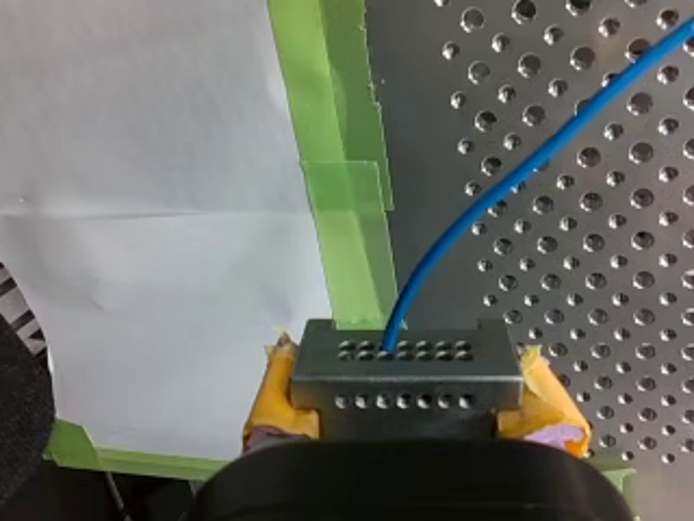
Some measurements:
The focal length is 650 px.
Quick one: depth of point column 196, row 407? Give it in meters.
0.453

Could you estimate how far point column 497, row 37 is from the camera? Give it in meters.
0.255

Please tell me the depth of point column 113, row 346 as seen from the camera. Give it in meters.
0.465

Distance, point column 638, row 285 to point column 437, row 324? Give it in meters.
0.101

